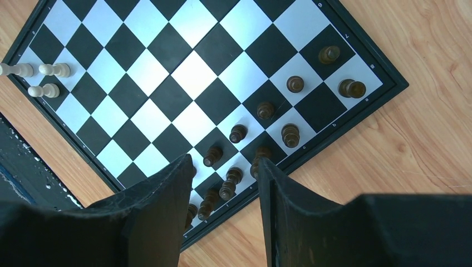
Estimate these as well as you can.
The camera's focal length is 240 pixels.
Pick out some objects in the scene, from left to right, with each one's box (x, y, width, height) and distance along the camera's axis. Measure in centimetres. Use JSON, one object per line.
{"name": "white chess piece", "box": [0, 63, 34, 14], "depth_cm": 27.2}
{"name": "black and white chessboard", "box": [4, 0, 404, 248], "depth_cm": 25.4}
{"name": "white chess piece", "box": [28, 83, 32, 15], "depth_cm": 26.9}
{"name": "white chess piece", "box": [39, 63, 32, 14], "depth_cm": 25.9}
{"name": "dark brown chess piece", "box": [198, 188, 21, 33], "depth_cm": 23.9}
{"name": "dark brown chess piece", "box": [203, 146, 20, 21], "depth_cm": 24.5}
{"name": "dark brown chess piece", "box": [219, 167, 24, 34], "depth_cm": 24.3}
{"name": "dark brown chess piece", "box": [229, 125, 18, 19], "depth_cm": 22.7}
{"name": "dark brown chess piece", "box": [257, 102, 17, 18], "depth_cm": 21.3}
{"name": "dark brown chess piece", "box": [281, 123, 19, 25], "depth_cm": 21.4}
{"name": "dark brown chess piece", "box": [287, 76, 17, 17], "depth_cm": 19.9}
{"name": "dark brown chess piece", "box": [318, 46, 22, 19], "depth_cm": 19.1}
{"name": "dark brown chess piece", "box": [338, 79, 28, 19], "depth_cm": 19.3}

